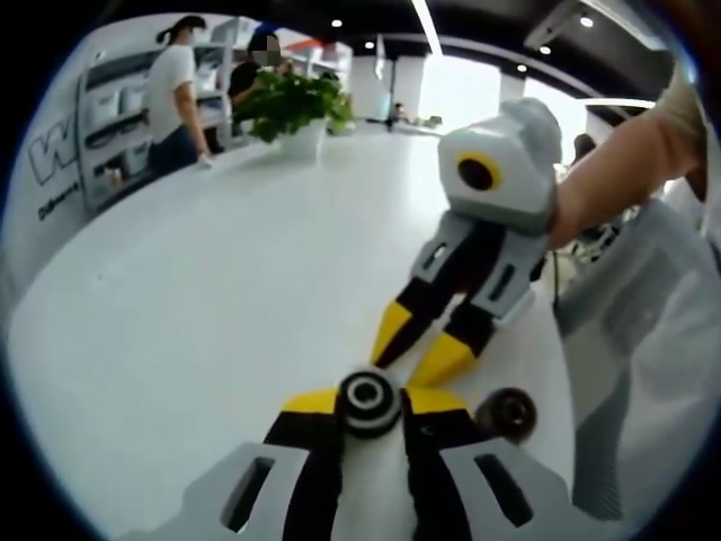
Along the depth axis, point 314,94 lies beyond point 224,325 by 333 millimetres.
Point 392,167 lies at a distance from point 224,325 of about 585 millimetres.
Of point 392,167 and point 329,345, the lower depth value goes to point 329,345.
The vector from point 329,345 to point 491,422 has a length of 123 millimetres.
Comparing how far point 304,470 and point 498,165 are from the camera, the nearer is point 304,470.
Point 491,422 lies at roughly 108 millimetres from the camera.
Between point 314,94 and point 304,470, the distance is 730 millimetres.
